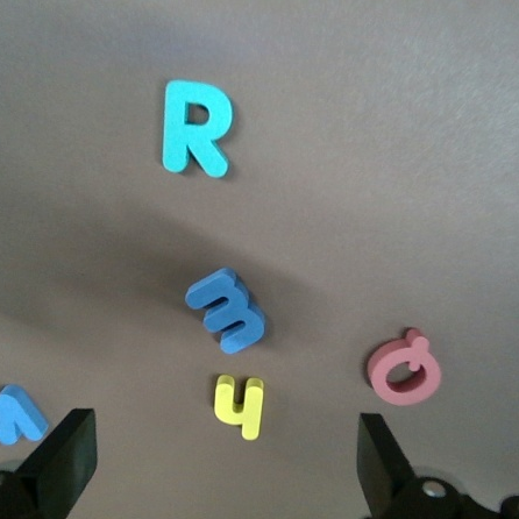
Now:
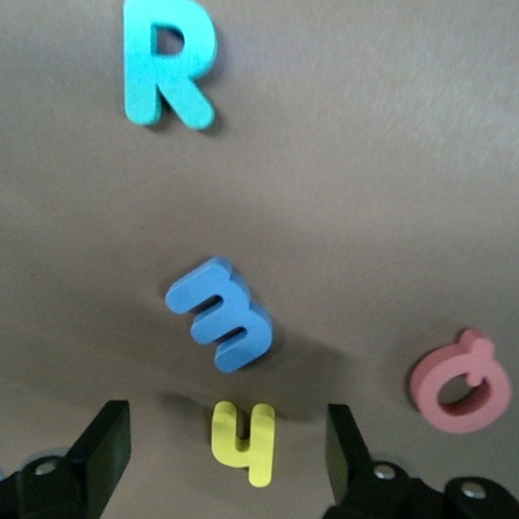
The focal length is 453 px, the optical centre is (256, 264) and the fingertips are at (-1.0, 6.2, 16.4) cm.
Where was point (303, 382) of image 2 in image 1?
[286, 361]
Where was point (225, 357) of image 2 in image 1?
[227, 343]
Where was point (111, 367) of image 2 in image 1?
[138, 344]
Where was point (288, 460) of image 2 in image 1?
[271, 420]
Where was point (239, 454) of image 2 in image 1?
[234, 415]
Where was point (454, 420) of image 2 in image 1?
[398, 395]
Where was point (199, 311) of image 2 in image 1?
[210, 307]
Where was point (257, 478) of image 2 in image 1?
[248, 433]
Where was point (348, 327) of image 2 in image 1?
[321, 322]
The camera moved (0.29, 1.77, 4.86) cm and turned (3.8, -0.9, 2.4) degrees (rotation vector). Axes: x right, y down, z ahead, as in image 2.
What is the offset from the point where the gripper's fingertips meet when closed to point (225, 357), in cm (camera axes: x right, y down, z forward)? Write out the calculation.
Same point in image 1: (227, 343)
Lens distortion: small
Without the rotation = (227, 343) rotated by (-3.8, 0.9, -2.4) degrees = (238, 375)
Disparity in y = 375 - 357 = 18 px
Pixels from centre = 375 - 264 = 111 px
Depth = (focal length * move down - pixels from centre * move ahead) / disparity = (453 * 1.77 - 111 * 4.86) / 18 = (801.81 - 539.46) / 18 = 262.35 / 18 = 14.6 cm
Right of the camera = (x - centre x) * depth / focal length = (225 - 256) * 14.6 / 453 = -1.0 cm
Down from the camera = (y - centre y) * depth / focal length = (357 - 264) * 14.6 / 453 = 3.0 cm
From the fingertips = (right, down, depth) - fingertips = (-1.0, 3.0, 14.6) - (-1.0, 6.2, 16.4) = (0.0, -3.2, -1.8) cm
Is that point where the fingertips would close? no
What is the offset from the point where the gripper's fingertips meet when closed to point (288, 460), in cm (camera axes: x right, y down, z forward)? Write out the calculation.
Same point in image 1: (271, 420)
Lens distortion: small
Without the rotation = (271, 420) rotated by (-3.8, 0.9, -2.4) degrees = (286, 454)
Disparity in y = 454 - 460 = -6 px, too small to triangulate
Depth by eye ~ 17.8 cm
Right of the camera = (x - centre x) * depth / focal length = (288 - 256) * 17.8 / 453 = 1.3 cm
Down from the camera = (y - centre y) * depth / focal length = (460 - 264) * 17.8 / 453 = 7.7 cm
From the fingertips = (right, down, depth) - fingertips = (1.3, 7.7, 17.8) - (-1.0, 6.2, 16.4) = (2.3, 1.5, 1.4) cm
Is that point where the fingertips would close? maybe
